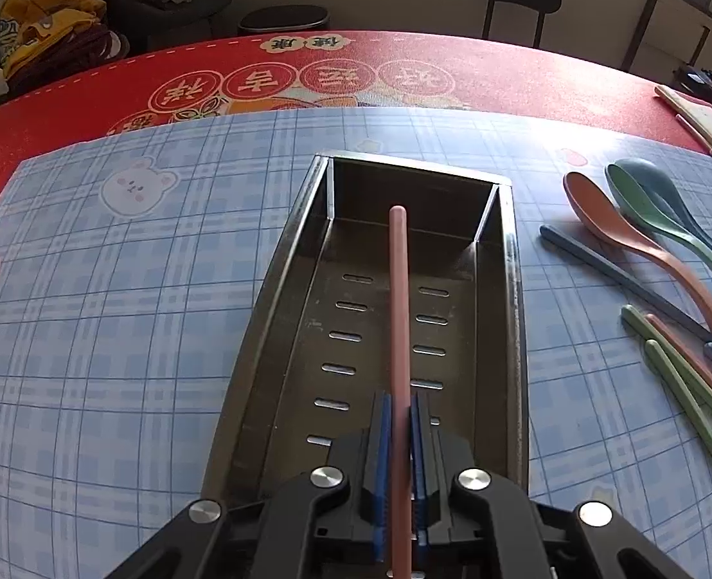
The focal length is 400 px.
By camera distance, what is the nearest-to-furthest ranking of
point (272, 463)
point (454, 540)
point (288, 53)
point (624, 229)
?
point (454, 540) → point (272, 463) → point (624, 229) → point (288, 53)

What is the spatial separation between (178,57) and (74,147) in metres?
0.18

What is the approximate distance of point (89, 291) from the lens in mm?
186

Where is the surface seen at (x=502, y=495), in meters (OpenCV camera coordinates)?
(0.029, 0.043, 0.069)

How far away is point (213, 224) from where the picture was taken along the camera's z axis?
213 millimetres

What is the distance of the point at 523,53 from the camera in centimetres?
40.1

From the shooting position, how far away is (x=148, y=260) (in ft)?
0.65

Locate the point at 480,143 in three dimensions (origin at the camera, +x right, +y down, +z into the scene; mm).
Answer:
(90, -108, 267)

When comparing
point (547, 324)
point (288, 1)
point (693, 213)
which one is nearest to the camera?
point (547, 324)

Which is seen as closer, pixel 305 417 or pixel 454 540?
pixel 454 540

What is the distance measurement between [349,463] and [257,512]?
0.082 feet

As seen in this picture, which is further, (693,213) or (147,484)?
(693,213)

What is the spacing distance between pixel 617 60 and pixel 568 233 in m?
1.39

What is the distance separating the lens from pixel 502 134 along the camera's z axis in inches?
10.93

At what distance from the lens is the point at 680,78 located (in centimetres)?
82.9

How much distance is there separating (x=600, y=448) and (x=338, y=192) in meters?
0.18

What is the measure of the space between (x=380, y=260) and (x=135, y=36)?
86.5 cm

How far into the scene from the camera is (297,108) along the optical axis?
11.32 inches

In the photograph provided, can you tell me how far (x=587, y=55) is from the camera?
1029 mm

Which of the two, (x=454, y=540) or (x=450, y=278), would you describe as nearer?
(x=454, y=540)

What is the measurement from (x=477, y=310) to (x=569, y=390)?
5.9 centimetres

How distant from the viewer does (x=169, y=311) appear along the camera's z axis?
7.10 inches

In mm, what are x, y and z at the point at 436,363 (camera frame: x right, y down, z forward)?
(34, 32, 166)
